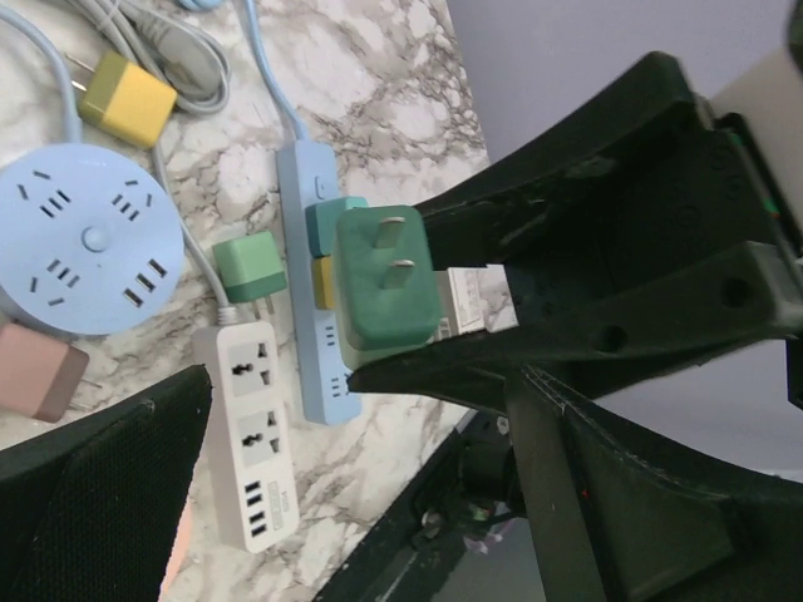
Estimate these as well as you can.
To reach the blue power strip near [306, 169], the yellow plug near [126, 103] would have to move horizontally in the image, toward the right.
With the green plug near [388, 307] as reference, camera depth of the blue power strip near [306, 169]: farther.
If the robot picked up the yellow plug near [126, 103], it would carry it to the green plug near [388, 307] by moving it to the right in the frame.
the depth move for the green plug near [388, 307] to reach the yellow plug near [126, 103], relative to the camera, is farther
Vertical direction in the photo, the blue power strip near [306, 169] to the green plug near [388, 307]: down.
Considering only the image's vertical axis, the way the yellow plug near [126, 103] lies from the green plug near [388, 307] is up.
